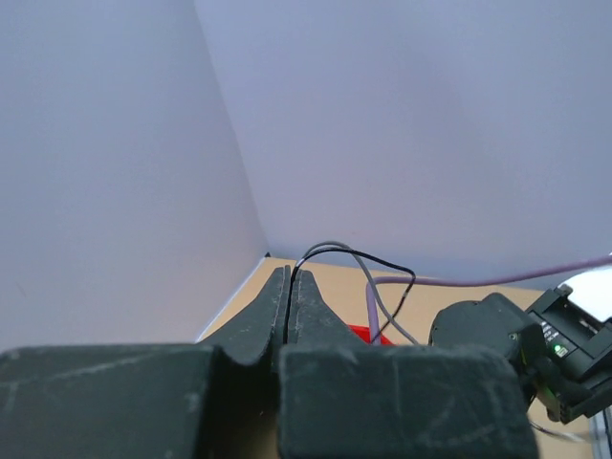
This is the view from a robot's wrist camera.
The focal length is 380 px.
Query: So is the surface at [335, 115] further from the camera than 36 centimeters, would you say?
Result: yes
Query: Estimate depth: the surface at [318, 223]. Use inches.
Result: 36.6 inches
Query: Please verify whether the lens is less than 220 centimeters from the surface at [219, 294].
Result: yes
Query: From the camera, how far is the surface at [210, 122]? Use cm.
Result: 80.7 centimeters
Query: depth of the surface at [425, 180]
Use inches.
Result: 29.7 inches
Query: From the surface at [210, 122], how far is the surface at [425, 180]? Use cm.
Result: 46.9 centimeters
